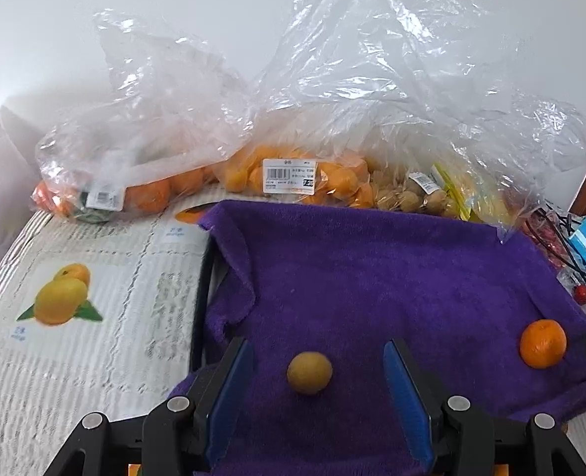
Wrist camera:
[request] Distance of the spot at pixel <398, 25> relative to the spot at pixel <123, 149>, in cm? Roughly is fine. Just the number.
[reply] 21
[request] Nearer to camera: the spot at pixel <91, 118>, or the spot at pixel <211, 353>?
[reply] spot at pixel <211, 353>
[request] I'm trying to figure out if the spot at pixel <398, 25> or the spot at pixel <533, 465> is closer to the camera. Which?
[reply] spot at pixel <533, 465>
[request] whether the spot at pixel <341, 46> is farther from the viewer than the spot at pixel <123, 149>
Write 1 for yes and 0 for no.
[reply] 0
[request] Find the depth of the spot at pixel <432, 406>. [cm] Roughly is fine. Just the number.
[reply] 7
